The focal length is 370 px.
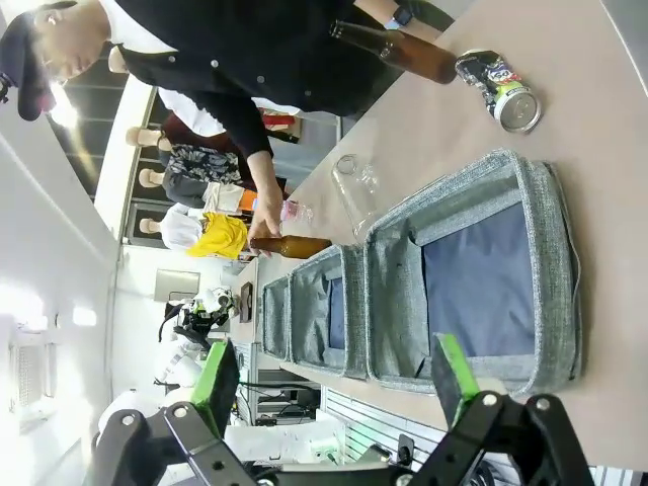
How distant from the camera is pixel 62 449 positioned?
2422mm

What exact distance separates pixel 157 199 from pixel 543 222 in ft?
17.739

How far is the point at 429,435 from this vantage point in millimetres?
664

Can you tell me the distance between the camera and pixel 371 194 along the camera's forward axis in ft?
2.337

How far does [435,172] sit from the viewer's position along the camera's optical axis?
1.729 ft

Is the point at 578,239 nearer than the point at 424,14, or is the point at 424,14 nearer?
the point at 578,239

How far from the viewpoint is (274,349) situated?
1082mm

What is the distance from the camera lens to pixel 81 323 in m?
3.391

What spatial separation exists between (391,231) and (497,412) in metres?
0.442

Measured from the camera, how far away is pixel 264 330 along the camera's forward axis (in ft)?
3.695

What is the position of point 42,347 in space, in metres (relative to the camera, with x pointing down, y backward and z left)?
(0.843, -2.407, 2.435)

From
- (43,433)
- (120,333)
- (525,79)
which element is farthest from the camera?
(120,333)

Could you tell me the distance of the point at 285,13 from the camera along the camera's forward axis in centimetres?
57.6

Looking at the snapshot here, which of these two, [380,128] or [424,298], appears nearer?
[424,298]

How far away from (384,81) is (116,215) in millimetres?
4824

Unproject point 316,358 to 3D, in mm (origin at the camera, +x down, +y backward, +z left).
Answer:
(244, -798, 18)

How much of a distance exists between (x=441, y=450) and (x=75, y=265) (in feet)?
13.764

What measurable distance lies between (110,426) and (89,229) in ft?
14.939

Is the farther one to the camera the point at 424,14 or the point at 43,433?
the point at 43,433

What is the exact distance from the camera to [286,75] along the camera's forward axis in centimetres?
69.8

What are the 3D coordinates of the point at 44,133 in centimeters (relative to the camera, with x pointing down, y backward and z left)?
(-98.5, -232.7, 236.4)

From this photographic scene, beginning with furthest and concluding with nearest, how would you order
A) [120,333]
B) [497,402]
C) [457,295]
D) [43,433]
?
[120,333] → [43,433] → [457,295] → [497,402]

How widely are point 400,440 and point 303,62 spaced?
2.769ft
